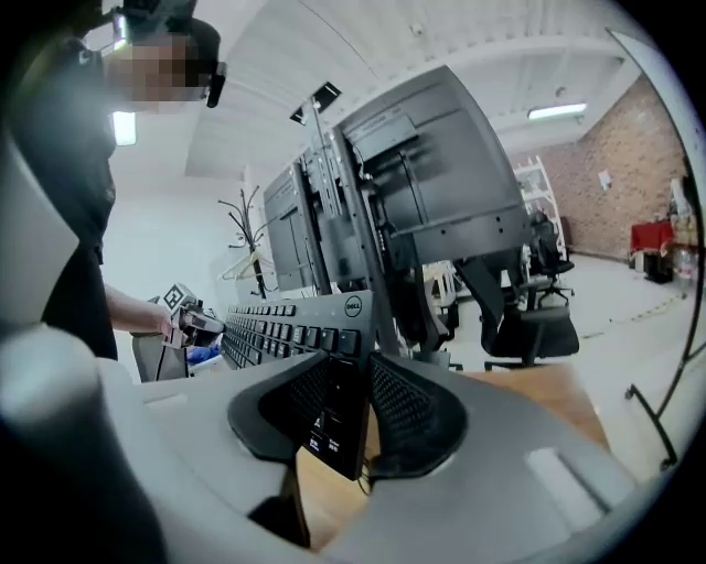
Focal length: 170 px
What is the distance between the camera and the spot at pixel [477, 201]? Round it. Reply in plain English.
From the viewpoint of this photo, the spot at pixel [477, 201] is 0.36m away.
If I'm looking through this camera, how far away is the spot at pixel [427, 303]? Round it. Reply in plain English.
From the viewpoint of this photo, the spot at pixel [427, 303] is 0.93m away.
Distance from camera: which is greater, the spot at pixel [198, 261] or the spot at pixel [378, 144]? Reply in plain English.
Comparing how far the spot at pixel [198, 261] and the spot at pixel [378, 144] are from the camera, the farther is the spot at pixel [198, 261].
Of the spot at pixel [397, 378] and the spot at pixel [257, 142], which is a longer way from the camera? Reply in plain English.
Seen from the camera, of the spot at pixel [397, 378] and the spot at pixel [257, 142] the further one is the spot at pixel [257, 142].
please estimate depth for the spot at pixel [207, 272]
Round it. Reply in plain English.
The distance between the lens and the spot at pixel [207, 272] is 1.55m.
